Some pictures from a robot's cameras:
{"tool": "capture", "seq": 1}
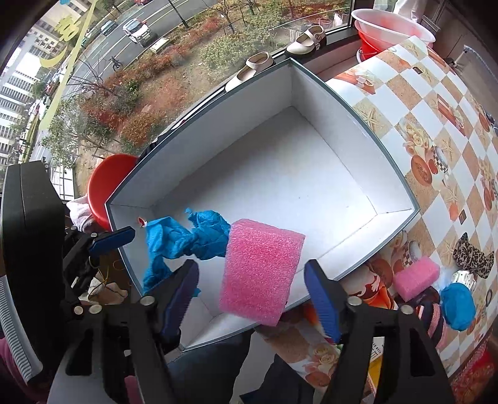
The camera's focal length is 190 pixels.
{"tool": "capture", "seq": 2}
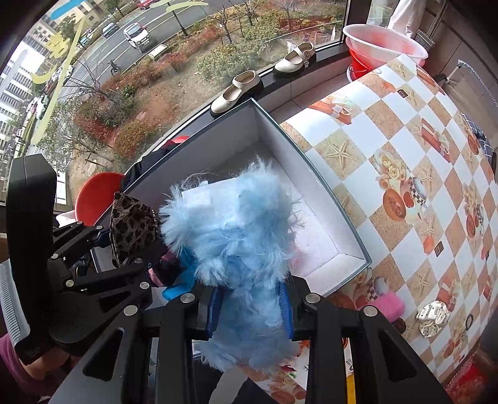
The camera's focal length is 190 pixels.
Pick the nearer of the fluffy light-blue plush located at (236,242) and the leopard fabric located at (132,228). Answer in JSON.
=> {"answer": "fluffy light-blue plush"}
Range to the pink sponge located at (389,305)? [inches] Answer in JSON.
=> {"answer_in": 7.6}
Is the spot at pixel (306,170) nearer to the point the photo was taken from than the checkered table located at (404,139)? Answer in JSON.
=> {"answer": true}
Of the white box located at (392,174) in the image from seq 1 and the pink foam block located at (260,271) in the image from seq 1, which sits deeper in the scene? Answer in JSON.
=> {"answer": "white box"}
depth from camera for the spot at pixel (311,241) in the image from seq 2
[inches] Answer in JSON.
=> {"answer_in": 9.6}
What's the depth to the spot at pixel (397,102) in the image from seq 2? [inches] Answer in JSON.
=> {"answer_in": 9.5}
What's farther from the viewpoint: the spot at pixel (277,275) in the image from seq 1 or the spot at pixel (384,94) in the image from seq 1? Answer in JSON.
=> {"answer": "spot at pixel (384,94) in the image from seq 1"}
